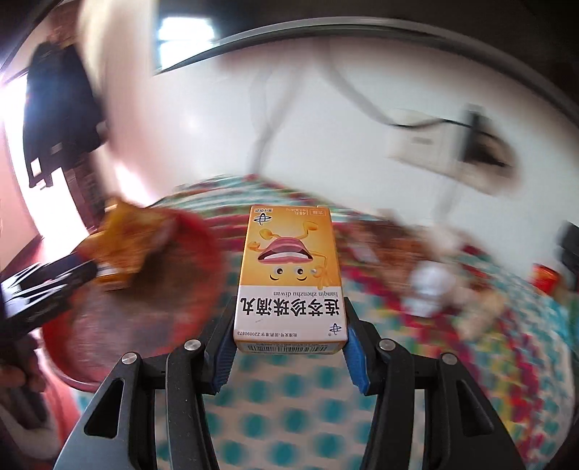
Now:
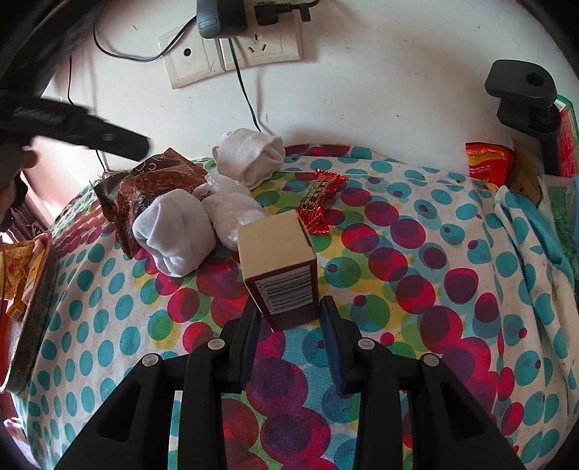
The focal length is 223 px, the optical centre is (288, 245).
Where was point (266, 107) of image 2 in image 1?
[456, 210]
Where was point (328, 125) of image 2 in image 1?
[480, 235]
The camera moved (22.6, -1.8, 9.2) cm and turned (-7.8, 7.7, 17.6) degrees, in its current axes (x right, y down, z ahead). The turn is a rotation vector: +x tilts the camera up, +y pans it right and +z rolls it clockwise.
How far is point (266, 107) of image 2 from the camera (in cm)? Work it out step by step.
In image 1: (456, 210)
Lens distortion: too large to triangulate
Depth: about 21.8 cm
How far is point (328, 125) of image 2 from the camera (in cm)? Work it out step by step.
In image 1: (480, 235)
Lens distortion: too large to triangulate
Depth: about 22.1 cm
